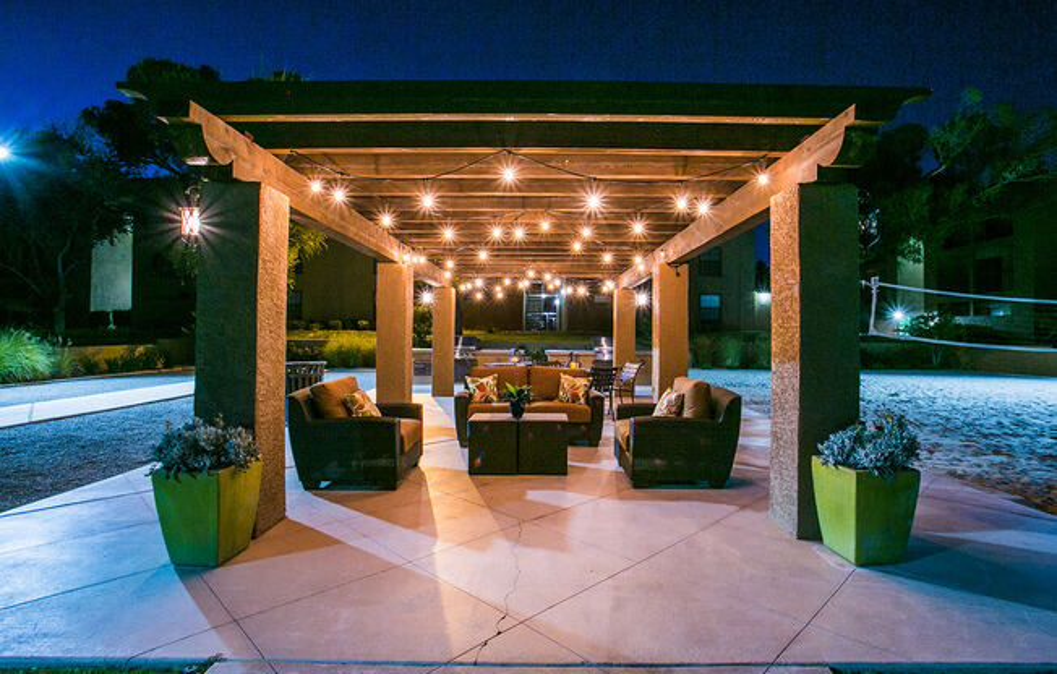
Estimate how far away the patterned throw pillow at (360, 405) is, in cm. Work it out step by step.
Edges: (344, 404), (376, 404)
True span ~ 31.1 cm
Apparent span = 376 - 344 = 32 px
Focal length ~ 480 px
Distance from the camera = focal length * true span / apparent span = 480 * 31.1 / 32 = 466.5 cm
